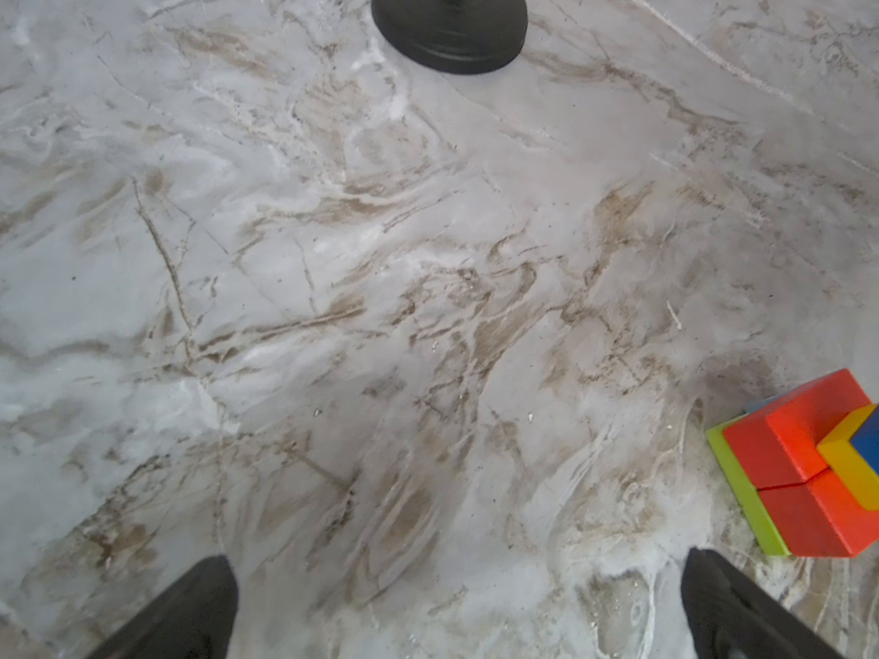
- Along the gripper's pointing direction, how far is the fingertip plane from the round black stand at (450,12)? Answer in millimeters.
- 310 mm
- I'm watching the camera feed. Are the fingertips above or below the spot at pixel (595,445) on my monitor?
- below
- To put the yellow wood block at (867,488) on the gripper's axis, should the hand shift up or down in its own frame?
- down
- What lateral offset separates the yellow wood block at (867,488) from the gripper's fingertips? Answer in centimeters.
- right: 16.9 cm
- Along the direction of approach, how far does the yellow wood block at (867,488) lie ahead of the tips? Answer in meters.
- 0.076 m
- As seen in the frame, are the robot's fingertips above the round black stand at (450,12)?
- no
